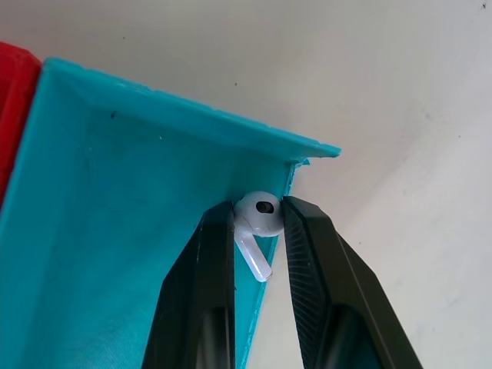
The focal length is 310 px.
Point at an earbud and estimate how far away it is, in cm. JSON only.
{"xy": [257, 211], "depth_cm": 9.9}
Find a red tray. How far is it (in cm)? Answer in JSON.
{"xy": [19, 67], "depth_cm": 7.5}
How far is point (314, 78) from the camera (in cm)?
12.2
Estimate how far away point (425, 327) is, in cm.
14.7
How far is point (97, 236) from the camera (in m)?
0.107
